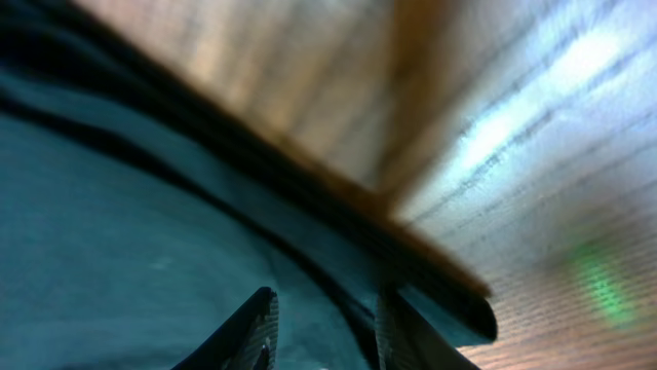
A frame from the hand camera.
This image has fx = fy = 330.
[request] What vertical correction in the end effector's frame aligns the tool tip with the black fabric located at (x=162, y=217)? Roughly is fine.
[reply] Up: 2 centimetres.
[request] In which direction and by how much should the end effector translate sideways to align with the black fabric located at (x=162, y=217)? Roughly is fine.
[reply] Left: 5 centimetres.
